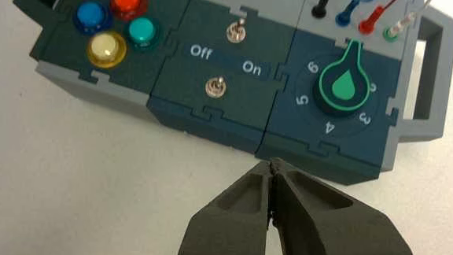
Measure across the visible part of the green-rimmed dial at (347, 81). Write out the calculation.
True size: about 4.0 cm
Endpoints: (329, 64), (366, 100)
Size in pixels = sqrt((366 - 329)^2 + (100 - 64)^2) = 52 px
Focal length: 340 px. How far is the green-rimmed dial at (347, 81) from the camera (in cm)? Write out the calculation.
Depth = focal length * true size / size in pixels = 340 * 4.0 / 52 = 26.2 cm
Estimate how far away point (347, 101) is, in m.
0.262
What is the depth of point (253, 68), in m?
0.288
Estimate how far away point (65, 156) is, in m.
0.345
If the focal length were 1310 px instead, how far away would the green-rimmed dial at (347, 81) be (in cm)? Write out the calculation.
Depth = focal length * true size / size in pixels = 1310 * 4.0 / 52 = 100.8 cm
